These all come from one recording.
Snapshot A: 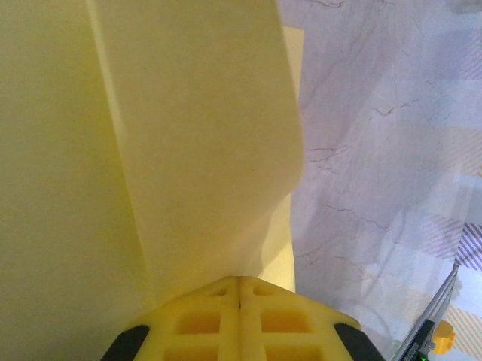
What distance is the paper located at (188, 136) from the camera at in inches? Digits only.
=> 2.7
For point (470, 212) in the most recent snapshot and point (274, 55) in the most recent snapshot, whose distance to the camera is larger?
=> point (470, 212) in the most recent snapshot
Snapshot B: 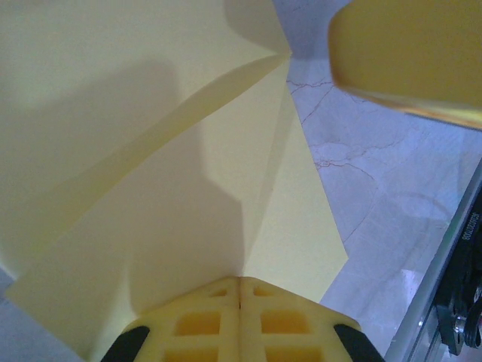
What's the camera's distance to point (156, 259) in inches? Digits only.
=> 3.0
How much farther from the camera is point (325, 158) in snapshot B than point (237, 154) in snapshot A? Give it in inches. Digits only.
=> 1.8
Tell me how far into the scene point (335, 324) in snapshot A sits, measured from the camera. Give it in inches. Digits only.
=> 2.5
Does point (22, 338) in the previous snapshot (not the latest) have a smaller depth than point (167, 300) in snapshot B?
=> yes
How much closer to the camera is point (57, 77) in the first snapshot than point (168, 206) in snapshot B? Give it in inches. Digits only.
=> 1.2
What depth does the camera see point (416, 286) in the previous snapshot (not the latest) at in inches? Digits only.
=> 12.2
